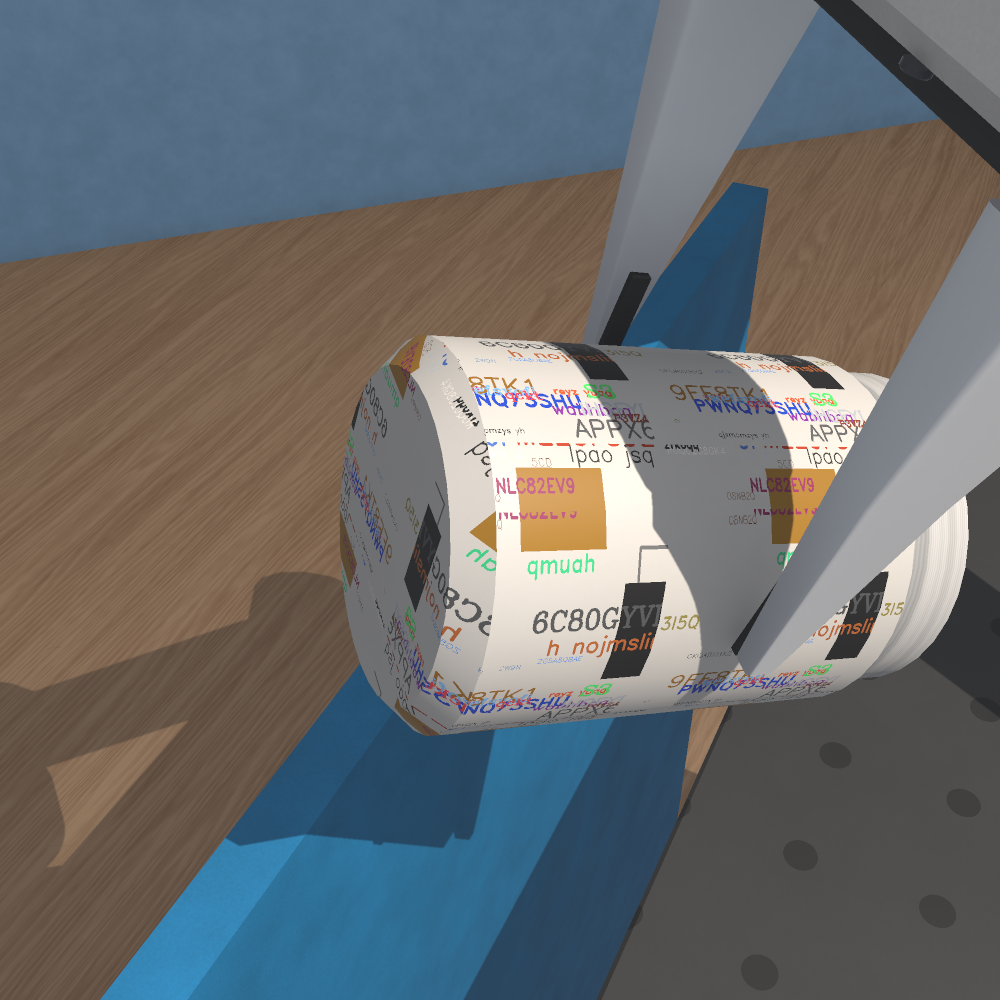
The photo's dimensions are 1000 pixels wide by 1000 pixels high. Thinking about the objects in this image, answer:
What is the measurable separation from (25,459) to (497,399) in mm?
1861

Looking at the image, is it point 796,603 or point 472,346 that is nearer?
point 796,603

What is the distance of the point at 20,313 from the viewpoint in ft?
7.295

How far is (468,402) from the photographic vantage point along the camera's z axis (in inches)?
7.74

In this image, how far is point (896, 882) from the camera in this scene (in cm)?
43.2

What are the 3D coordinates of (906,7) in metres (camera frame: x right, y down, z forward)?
(0.055, -0.067, 0.152)

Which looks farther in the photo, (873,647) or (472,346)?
(873,647)

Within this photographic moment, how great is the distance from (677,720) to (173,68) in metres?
1.876

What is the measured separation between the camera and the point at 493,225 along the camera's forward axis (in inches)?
96.18

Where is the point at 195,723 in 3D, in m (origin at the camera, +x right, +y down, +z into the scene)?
(-0.397, 0.292, 1.463)

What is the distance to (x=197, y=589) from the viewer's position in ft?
5.395

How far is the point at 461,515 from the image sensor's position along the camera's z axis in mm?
191

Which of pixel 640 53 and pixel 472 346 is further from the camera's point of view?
pixel 640 53

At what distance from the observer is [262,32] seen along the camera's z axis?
2221 mm

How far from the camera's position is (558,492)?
0.638ft

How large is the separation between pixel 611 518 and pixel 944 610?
89 mm

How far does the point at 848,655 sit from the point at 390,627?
9.5 centimetres
